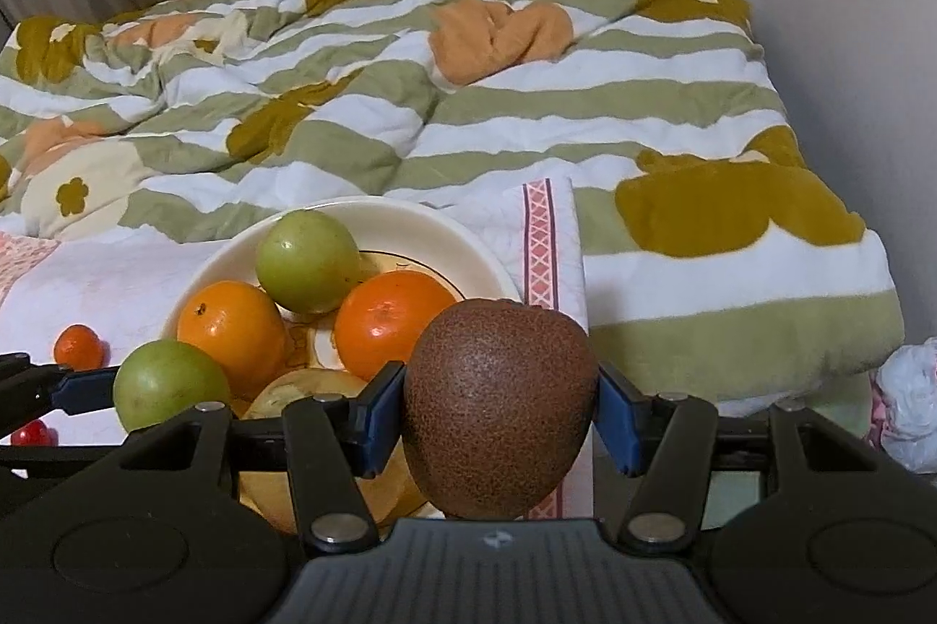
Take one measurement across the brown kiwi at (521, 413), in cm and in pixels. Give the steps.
Actual size ≈ 4.4 cm
Endpoints: (405, 400), (589, 421)
Size in the image = √((589 − 405)² + (421 − 400)²) = 185 px
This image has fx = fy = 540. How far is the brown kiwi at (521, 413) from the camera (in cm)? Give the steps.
Distance = focal length × actual size ÷ size in the image = 540 × 4.4 ÷ 185 = 12.8 cm
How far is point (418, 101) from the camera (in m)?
0.702
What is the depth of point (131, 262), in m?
0.347
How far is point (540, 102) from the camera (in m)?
0.705
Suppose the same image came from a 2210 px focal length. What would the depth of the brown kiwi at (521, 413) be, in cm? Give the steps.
Distance = focal length × actual size ÷ size in the image = 2210 × 4.4 ÷ 185 = 52.6 cm
